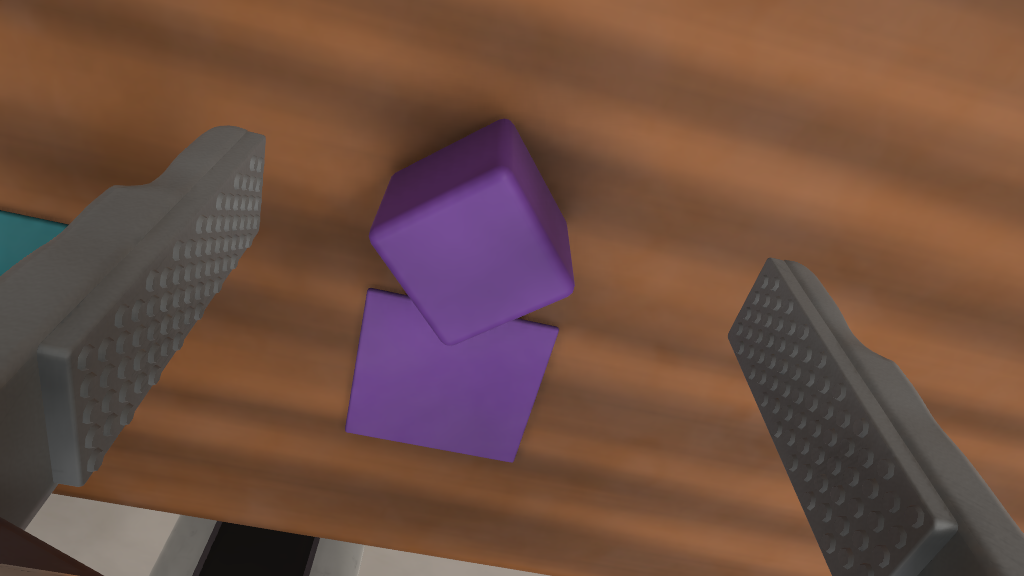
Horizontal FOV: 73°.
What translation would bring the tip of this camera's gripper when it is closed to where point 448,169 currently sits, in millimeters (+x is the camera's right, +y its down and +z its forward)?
(-21, -29, 75)

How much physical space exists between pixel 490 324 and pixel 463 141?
0.210 feet

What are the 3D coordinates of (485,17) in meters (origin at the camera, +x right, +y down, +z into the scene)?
(-0.009, -0.088, 0.224)

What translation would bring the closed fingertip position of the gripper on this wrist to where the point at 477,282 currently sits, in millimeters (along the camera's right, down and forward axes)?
(-12, 7, 72)

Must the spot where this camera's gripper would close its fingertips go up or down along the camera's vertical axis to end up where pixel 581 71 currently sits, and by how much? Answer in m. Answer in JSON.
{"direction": "up", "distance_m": 0.064}

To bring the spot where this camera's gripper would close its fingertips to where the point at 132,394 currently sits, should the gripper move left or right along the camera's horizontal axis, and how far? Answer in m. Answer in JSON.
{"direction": "left", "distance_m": 0.053}

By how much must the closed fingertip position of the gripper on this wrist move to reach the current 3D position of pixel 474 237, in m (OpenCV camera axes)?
(-0.012, -0.006, 0.064)

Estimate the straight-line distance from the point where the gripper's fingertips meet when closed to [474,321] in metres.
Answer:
0.084

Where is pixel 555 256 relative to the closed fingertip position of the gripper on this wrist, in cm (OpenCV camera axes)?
(1.3, -0.1, 6.9)

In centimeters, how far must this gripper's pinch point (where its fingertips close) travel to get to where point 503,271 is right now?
7.0

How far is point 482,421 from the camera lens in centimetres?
31.2

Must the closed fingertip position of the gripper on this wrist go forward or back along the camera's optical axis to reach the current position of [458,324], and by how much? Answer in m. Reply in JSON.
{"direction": "forward", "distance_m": 0.081}

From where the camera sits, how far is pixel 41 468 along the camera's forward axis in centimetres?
8.1

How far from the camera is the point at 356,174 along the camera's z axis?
0.830ft

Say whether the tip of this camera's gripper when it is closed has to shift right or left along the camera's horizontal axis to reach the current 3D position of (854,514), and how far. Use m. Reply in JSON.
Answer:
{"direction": "right", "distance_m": 0.050}

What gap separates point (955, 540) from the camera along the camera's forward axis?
0.089 metres

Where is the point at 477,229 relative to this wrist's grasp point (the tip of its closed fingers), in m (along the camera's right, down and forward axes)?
(-0.011, -0.008, 0.063)

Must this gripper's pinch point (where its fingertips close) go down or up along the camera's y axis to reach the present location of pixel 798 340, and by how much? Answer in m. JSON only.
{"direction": "down", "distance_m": 0.019}

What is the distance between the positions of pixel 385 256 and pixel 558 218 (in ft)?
0.214

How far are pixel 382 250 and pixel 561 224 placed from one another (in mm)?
67
